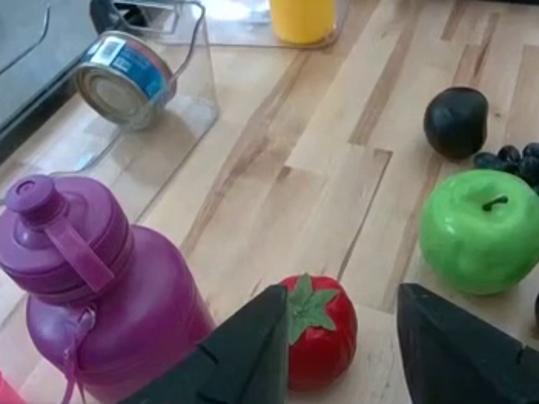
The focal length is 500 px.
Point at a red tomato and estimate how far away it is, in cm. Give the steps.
Position in the image: (321, 311)
Edge pixels: (317, 277), (325, 384)
Span in pixels = sqrt((325 - 317)^2 + (384 - 277)^2) = 107 px
Physical span ≈ 6.1 cm
Distance from the camera = focal length * physical span / span in pixels = 500 * 6.1 / 107 = 28.5 cm
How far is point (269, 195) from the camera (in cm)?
42.2
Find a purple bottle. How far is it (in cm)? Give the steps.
Position in the image: (117, 311)
Edge pixels: (27, 311), (169, 241)
Span in pixels = sqrt((169 - 27)^2 + (311 - 241)^2) = 158 px
Physical span ≈ 6.5 cm
Distance from the camera = focal length * physical span / span in pixels = 500 * 6.5 / 158 = 20.6 cm
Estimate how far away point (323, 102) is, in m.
0.495
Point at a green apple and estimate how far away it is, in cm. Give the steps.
Position in the image: (486, 218)
Edge pixels: (439, 185), (528, 274)
Span in pixels = sqrt((528 - 439)^2 + (274 - 185)^2) = 126 px
Physical span ≈ 7.7 cm
Distance from the camera = focal length * physical span / span in pixels = 500 * 7.7 / 126 = 30.6 cm
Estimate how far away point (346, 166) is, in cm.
43.4
